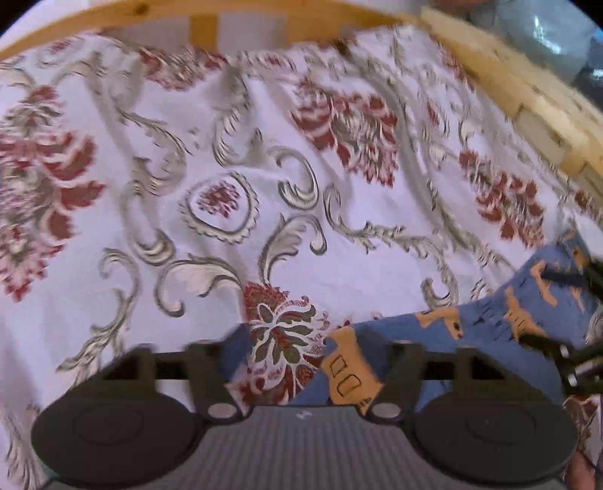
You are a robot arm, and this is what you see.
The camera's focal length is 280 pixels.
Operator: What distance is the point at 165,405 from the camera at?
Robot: 0.057 meters
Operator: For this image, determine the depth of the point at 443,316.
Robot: 0.209 meters
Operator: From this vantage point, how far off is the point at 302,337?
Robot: 0.197 meters
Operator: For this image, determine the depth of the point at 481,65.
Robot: 0.425 meters
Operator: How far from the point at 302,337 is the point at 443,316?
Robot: 0.118 meters
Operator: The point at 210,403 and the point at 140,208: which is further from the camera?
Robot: the point at 140,208
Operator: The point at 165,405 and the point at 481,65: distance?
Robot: 0.753 meters
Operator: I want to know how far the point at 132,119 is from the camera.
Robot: 0.230 meters
